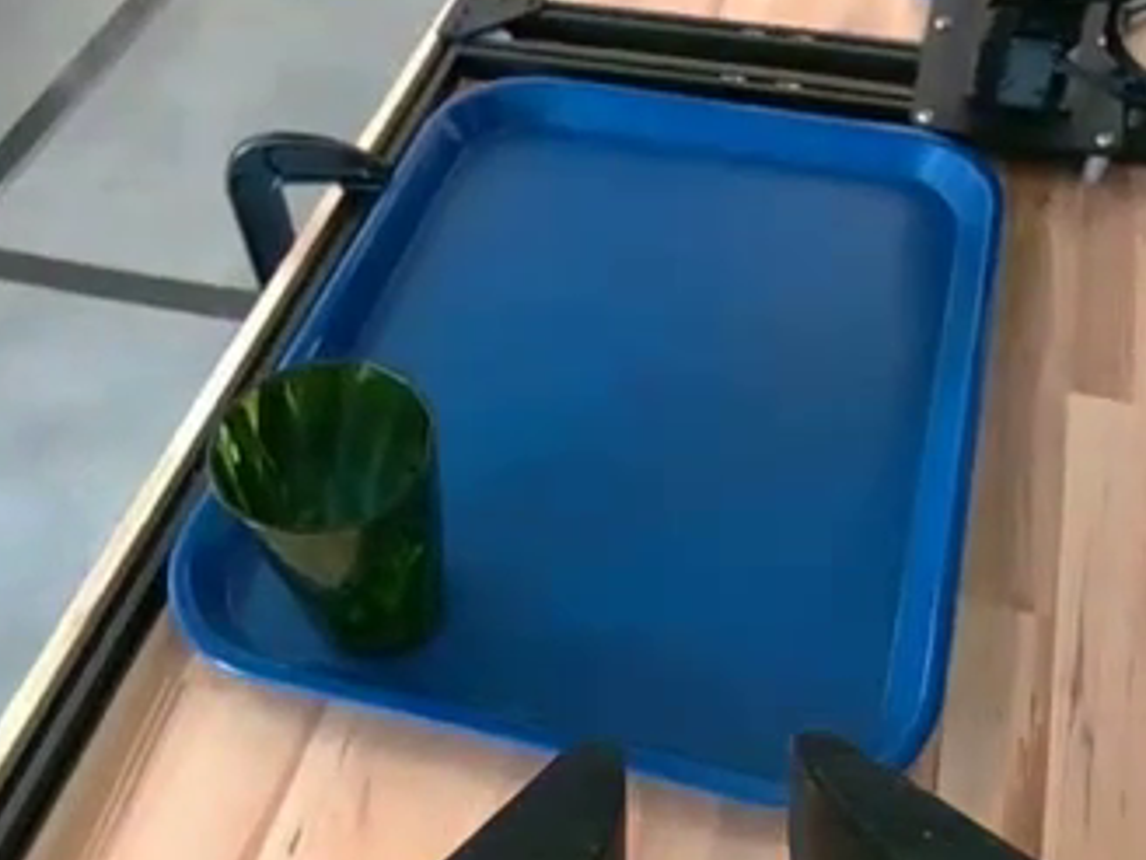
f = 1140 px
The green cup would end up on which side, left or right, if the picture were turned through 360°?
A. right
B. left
B
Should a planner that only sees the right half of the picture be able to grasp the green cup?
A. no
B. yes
A
